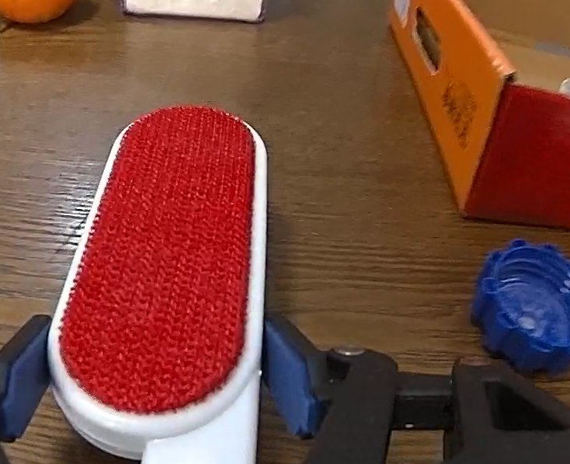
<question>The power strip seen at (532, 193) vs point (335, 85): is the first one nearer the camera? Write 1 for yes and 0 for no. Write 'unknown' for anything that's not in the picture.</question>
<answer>unknown</answer>
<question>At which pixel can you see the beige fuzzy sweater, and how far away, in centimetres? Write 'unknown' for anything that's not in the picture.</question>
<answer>unknown</answer>
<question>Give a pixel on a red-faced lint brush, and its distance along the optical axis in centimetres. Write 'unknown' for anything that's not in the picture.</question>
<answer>(163, 256), 15.1 centimeters</answer>
